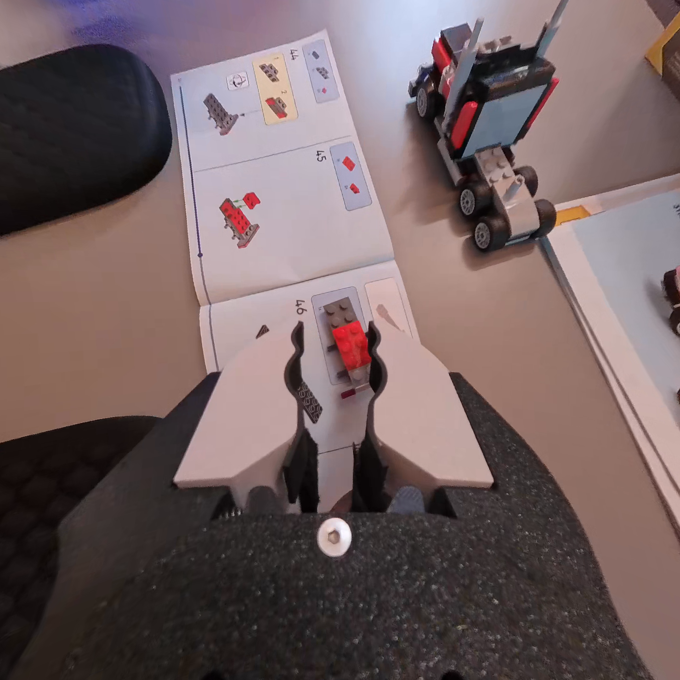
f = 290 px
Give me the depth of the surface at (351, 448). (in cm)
15.6 cm
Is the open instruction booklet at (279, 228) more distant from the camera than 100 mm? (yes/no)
yes
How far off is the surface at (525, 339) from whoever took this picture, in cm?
16.4 cm
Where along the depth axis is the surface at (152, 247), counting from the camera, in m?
0.192 m
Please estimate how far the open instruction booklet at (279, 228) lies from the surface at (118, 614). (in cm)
18.7 cm
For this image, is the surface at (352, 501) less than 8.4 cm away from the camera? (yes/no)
no
